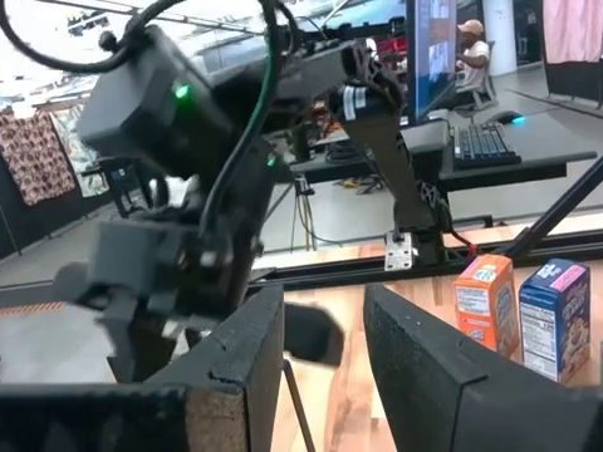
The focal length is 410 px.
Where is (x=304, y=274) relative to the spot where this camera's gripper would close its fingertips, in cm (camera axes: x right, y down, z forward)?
(-0.1, 8.2, 74.9)

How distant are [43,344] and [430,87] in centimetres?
291.9

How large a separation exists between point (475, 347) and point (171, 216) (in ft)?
0.646

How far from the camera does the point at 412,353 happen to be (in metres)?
0.074

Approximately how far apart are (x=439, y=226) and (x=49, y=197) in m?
5.736

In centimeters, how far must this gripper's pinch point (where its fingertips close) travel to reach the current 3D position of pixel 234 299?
13.9

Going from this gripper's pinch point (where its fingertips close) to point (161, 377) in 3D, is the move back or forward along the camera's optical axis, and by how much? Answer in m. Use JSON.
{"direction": "back", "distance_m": 0.052}

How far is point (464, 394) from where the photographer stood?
5.8 cm

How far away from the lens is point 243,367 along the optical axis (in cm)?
6.2

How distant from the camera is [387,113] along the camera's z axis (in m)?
0.506

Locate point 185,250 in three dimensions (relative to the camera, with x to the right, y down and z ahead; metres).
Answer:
(-0.057, 0.012, 0.198)

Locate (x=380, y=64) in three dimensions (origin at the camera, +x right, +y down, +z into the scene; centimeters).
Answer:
(9.0, -18.6, 47.3)

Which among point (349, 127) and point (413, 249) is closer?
point (349, 127)

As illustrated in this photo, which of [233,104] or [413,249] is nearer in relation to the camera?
[233,104]

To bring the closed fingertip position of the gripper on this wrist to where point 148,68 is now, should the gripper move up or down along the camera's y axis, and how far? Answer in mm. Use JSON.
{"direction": "up", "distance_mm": 101}

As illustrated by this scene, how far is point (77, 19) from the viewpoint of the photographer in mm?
4809

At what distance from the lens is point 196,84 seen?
224 mm

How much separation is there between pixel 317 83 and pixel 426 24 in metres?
0.782

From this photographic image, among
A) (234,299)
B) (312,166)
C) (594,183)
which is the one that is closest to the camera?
(234,299)

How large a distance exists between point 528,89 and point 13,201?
21.919 ft

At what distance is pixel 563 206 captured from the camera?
0.660 m

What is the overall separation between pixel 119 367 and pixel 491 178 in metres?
1.050

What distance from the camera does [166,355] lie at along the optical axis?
0.263 metres

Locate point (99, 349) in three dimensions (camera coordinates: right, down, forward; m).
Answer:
(-1.268, 0.777, 2.490)

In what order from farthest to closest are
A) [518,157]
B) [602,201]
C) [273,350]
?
[602,201] → [518,157] → [273,350]

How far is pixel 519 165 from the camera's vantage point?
41.09 inches

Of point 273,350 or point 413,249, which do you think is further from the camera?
point 413,249
